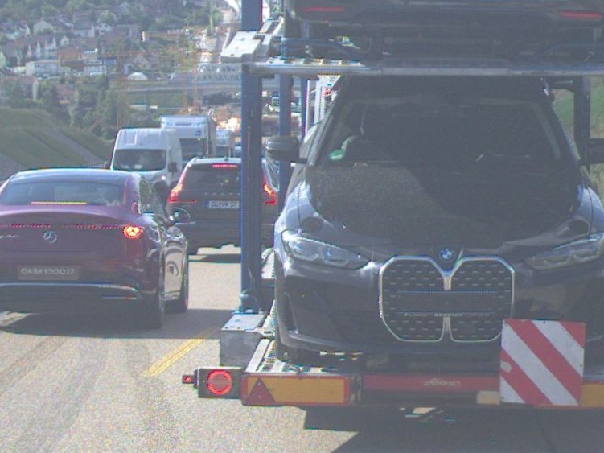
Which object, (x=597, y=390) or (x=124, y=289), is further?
(x=124, y=289)

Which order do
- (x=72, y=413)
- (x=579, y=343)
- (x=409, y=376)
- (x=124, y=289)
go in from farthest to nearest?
1. (x=124, y=289)
2. (x=72, y=413)
3. (x=409, y=376)
4. (x=579, y=343)

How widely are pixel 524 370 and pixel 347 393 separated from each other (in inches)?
45.7

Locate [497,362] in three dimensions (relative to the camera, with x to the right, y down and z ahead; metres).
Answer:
(1.11, 0.76, 15.58)

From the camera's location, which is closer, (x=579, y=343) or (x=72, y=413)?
(x=579, y=343)

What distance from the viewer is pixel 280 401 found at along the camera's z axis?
46.1 feet

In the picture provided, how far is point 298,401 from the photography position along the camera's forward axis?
14.1 metres

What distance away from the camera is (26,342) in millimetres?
23001

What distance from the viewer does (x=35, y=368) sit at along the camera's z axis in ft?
66.4

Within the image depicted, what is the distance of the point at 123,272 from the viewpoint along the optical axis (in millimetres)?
24028

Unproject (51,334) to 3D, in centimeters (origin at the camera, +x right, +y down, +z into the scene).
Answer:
(-220, 94, 2427)

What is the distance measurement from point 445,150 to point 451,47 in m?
1.47

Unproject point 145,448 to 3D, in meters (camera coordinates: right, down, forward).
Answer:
(-0.84, 1.18, 14.78)

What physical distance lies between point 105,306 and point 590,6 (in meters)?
10.6

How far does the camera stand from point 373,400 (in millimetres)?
13858

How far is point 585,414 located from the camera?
45.4 feet

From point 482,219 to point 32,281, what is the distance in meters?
10.1

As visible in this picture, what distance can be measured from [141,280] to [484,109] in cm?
978

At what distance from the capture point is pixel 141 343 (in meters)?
23.4

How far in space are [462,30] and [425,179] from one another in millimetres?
817

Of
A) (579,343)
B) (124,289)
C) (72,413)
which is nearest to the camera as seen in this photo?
(579,343)

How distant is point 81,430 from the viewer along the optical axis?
15.8m
